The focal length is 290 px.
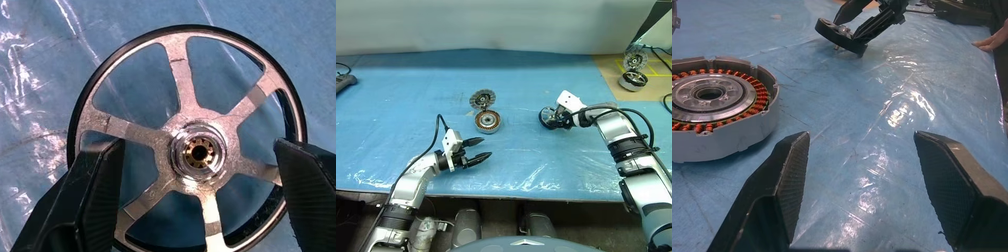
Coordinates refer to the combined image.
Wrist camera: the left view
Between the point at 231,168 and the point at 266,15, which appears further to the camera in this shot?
the point at 266,15

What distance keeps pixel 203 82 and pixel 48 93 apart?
0.223 ft

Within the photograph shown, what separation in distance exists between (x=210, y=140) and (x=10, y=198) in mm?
78

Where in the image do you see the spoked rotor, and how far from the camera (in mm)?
[187,174], 96 mm

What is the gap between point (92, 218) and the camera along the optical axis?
6.8cm

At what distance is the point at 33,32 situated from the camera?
0.404ft

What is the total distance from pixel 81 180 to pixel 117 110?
5.7 centimetres

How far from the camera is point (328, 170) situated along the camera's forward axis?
0.243ft

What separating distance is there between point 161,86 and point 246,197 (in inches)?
2.37

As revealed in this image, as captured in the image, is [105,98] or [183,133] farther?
[105,98]

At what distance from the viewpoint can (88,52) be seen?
0.414 feet

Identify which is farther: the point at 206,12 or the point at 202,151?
the point at 206,12

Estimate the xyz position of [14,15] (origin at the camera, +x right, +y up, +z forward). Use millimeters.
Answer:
(-66, 48, 123)

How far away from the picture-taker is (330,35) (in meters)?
0.151

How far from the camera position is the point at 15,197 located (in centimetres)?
11.0

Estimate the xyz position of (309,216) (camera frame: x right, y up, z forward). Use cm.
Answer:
(3.8, -2.4, 8.0)

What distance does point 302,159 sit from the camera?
8.4 centimetres

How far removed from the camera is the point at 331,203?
0.230 ft
